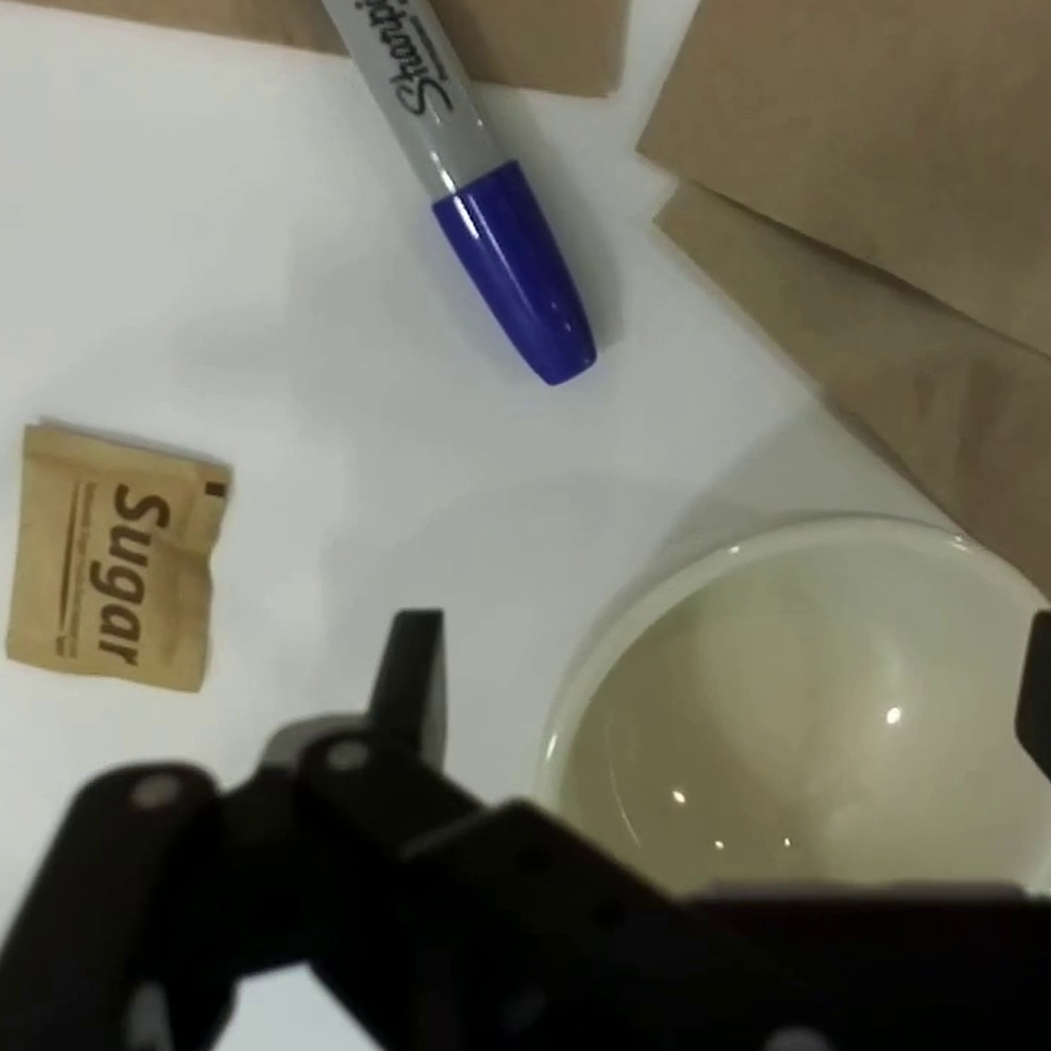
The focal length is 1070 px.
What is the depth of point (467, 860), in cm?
9.0
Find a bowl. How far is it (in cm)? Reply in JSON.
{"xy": [784, 749], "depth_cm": 30.5}
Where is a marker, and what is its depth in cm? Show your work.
Pixel: (485, 206)
Edges: (431, 198), (509, 157)
Size in pixels = √((509 - 431)² + (198 - 157)²) = 88 px
Actual size ≈ 2.0 cm
Depth = focal length × actual size / size in pixels = 1070 × 2.0 / 88 = 24.3 cm
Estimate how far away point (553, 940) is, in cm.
8.1
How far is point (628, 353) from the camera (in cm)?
27.2
